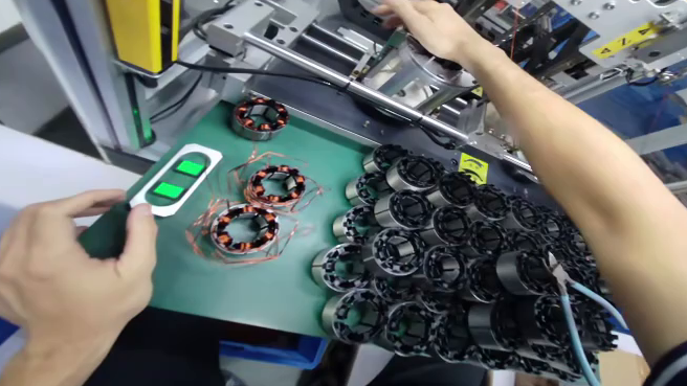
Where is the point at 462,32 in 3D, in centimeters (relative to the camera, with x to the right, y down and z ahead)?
(12.7, -23.0, 30.8)

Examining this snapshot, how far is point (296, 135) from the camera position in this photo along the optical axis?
455mm

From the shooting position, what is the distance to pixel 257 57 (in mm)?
362

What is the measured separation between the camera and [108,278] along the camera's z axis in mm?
318

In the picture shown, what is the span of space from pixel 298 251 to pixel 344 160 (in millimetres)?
160

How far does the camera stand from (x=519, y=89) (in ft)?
0.94

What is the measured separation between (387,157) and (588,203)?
0.835ft

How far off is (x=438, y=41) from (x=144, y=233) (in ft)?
1.22

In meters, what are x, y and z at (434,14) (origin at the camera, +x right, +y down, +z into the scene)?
(0.098, -0.263, 0.316)

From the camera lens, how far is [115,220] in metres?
0.37

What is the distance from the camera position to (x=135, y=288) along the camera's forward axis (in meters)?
0.34

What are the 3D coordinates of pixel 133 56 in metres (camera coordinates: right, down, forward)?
(-0.169, -0.149, 0.281)

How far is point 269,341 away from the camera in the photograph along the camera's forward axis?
1.33 meters

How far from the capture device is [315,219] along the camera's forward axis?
433 millimetres

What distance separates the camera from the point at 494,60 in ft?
0.99
